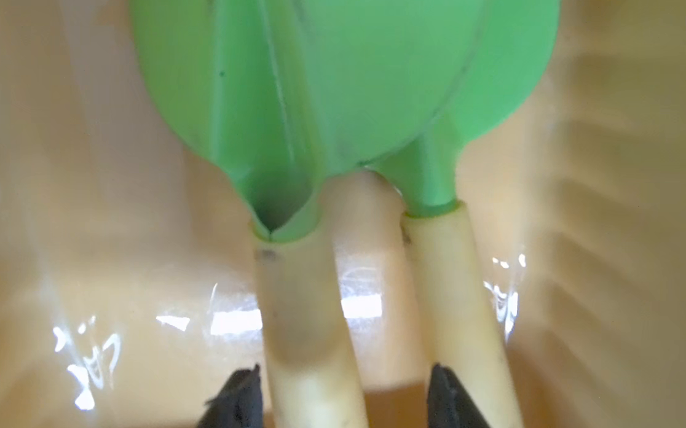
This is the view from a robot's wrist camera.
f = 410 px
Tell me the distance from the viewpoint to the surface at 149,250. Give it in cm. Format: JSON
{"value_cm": 10.9}
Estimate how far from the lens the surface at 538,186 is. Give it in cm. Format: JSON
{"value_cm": 11.6}
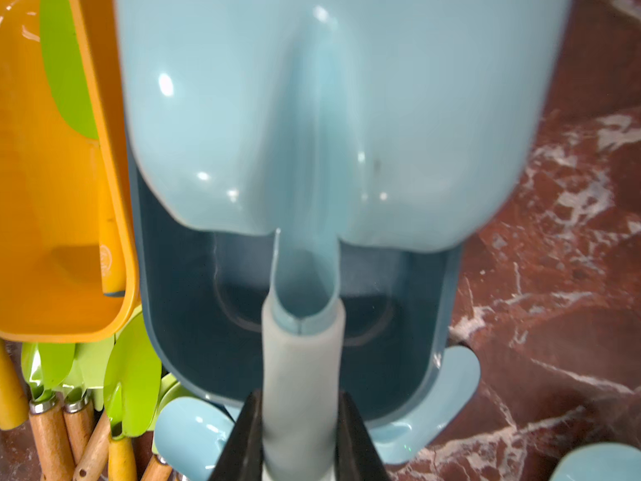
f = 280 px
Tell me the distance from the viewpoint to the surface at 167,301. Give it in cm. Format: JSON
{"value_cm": 17.0}
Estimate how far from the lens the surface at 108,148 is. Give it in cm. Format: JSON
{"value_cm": 14.4}
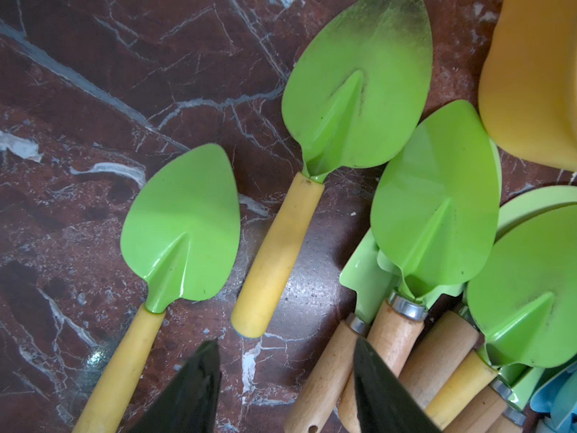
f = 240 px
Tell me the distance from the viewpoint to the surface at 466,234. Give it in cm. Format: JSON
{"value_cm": 13.5}
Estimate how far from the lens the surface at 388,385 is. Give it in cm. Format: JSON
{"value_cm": 7.0}
